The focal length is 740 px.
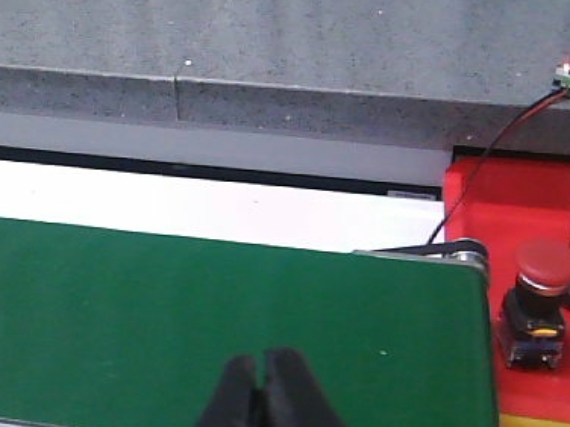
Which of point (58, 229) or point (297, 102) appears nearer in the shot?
point (58, 229)

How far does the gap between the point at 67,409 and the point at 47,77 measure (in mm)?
326

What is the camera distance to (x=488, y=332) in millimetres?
401

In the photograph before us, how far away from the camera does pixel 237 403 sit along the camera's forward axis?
0.095 m

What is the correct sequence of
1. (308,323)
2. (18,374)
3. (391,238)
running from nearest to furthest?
(18,374) < (308,323) < (391,238)

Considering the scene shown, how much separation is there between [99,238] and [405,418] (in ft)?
0.710

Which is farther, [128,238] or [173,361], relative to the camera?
[128,238]

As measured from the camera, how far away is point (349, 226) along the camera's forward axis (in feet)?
1.915

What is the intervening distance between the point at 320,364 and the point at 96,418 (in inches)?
4.44

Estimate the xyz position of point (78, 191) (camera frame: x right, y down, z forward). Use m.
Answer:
(-0.174, -0.018, 0.621)

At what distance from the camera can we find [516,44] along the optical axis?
63.1cm

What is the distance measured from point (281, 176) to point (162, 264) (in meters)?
0.215

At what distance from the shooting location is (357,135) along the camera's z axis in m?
0.585

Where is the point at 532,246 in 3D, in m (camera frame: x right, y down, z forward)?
(0.144, 0.019, 0.444)

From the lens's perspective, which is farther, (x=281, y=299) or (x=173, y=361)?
(x=281, y=299)

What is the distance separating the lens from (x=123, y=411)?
0.354 meters

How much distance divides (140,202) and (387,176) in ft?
0.671

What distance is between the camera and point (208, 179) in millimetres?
643

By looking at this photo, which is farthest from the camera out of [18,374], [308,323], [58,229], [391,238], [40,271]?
[391,238]

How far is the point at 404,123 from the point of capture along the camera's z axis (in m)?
0.572

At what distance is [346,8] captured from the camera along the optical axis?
2.300 ft

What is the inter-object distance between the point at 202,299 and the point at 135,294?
38mm

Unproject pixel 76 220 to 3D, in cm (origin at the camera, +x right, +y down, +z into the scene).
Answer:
(-16.6, 0.5, 58.8)
